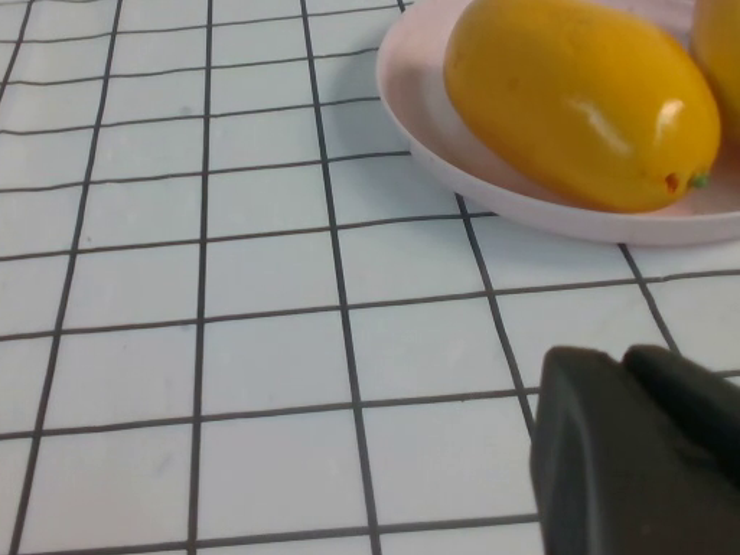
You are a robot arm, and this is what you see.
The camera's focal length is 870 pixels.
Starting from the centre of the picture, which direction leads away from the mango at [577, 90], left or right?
left
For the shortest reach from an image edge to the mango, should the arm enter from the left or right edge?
right
